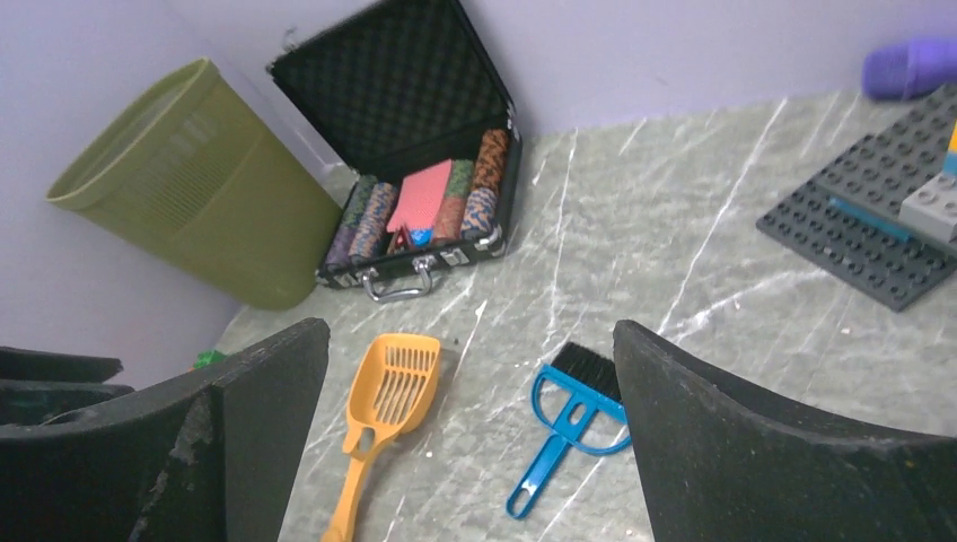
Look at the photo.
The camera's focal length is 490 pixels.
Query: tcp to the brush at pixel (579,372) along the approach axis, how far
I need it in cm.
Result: 13 centimetres from the fingertips.
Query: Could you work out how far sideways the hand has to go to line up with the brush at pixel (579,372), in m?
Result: 0.09 metres to the right to line up with the brush at pixel (579,372).
